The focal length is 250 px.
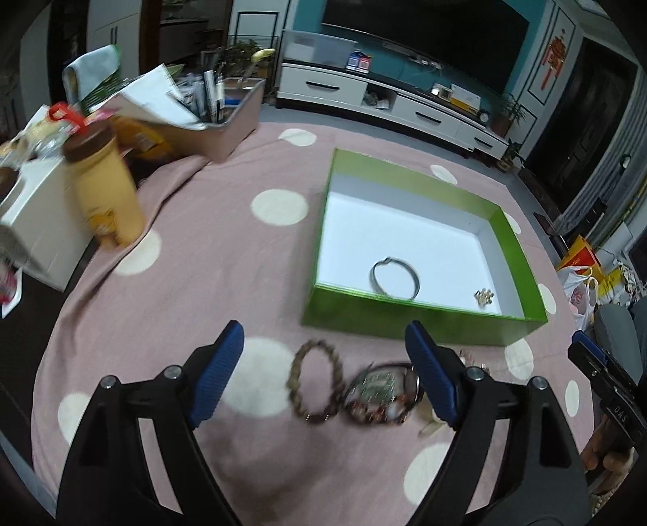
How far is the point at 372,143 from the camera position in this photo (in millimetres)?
473

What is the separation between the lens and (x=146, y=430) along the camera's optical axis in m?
0.125

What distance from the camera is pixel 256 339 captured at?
0.669 ft

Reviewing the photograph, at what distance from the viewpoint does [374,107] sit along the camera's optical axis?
1.590 m

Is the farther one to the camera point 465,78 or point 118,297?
point 465,78

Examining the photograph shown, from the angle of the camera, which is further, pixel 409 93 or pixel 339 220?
pixel 409 93

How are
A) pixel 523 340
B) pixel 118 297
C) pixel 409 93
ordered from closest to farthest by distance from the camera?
pixel 118 297
pixel 523 340
pixel 409 93

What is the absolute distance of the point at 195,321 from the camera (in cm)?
19.9

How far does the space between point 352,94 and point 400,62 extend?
593mm

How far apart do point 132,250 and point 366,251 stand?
27.7 centimetres

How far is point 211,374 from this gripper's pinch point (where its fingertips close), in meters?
0.068

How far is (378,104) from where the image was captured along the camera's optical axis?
1589 mm

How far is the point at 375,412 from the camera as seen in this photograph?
172 millimetres

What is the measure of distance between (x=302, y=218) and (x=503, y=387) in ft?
0.914

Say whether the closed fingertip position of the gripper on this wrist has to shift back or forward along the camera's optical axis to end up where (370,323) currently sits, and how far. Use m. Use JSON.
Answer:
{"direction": "forward", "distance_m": 0.072}

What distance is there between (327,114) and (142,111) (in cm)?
173.3

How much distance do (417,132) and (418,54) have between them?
0.702 metres

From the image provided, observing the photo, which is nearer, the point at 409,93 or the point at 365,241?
the point at 365,241

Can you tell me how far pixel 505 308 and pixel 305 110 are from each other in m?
1.831

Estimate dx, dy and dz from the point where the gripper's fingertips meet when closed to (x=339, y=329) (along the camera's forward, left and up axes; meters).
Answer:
(0.087, -0.015, -0.031)

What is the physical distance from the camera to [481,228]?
1.167 ft

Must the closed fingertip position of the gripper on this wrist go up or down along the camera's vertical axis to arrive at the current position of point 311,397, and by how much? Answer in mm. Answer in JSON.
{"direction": "down", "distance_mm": 82}

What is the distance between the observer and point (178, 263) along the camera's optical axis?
0.229 m

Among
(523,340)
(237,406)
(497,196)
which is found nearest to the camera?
(237,406)

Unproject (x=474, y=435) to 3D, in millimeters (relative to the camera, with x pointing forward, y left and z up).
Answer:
(42, -39, -46)

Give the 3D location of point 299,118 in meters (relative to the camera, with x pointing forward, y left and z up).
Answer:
(1.521, 0.164, 0.950)

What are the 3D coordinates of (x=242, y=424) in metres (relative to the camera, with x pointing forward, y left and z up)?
(0.156, 0.063, -0.132)
